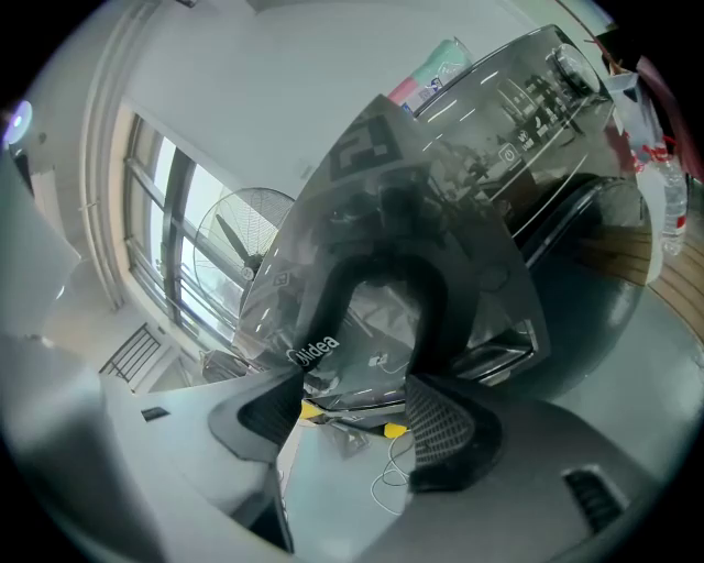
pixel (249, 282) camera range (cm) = 76.7
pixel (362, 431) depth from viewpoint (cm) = 66.5
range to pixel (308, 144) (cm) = 69.6
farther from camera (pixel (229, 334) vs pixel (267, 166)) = pixel (229, 334)
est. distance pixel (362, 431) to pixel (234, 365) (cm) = 269.7
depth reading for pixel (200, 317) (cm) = 220.1
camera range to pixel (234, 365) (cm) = 231.7
